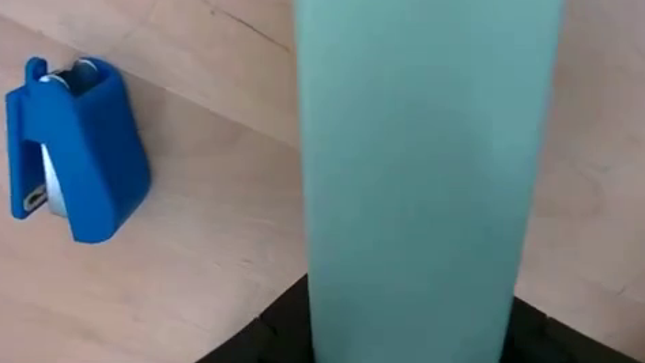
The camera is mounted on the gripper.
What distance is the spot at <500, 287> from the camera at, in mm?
53 mm.

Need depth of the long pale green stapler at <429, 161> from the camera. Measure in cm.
4.8 cm.

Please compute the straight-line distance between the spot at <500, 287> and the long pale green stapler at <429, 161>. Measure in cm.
2.0 cm.

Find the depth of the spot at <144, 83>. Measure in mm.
100 mm.

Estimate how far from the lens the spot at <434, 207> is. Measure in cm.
5.0 cm.

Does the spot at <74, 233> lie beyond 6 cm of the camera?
Yes.

